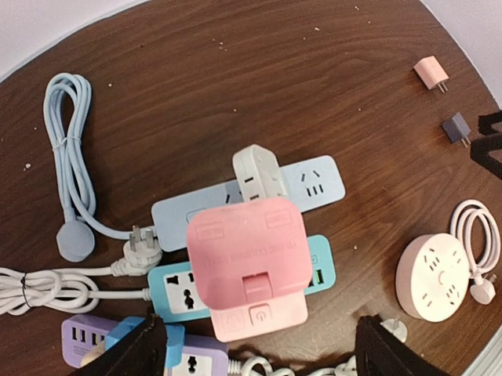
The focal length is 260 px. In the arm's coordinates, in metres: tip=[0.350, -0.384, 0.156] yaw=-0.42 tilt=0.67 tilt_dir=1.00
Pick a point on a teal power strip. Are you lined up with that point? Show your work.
Teal power strip: pixel (161, 276)
Going straight down, the gripper lands at: (249, 307)
Offset right in the picture: about -0.068 m
Offset up in the picture: about 0.011 m
Picture right, in the arm's axes = (cos(yaw), sin(yaw)) = (cos(-0.42), sin(-0.42)) = (0.913, -0.408)
Picture up, in the arm's axes = (-sin(yaw), cos(yaw)) = (0.408, 0.913)
Move = offset right * picture right + offset up * picture up = -0.068 * (0.913, -0.408) + 0.011 * (0.408, 0.913) = (-0.058, 0.038) m
Target = tip + move = (0.350, -0.384) + (-0.058, 0.038) = (0.292, -0.346) m
Distance to move = sqrt((-0.058)^2 + 0.038^2) = 0.069 m
Lined up (within 0.02 m)? 0.069 >= 0.02, so no
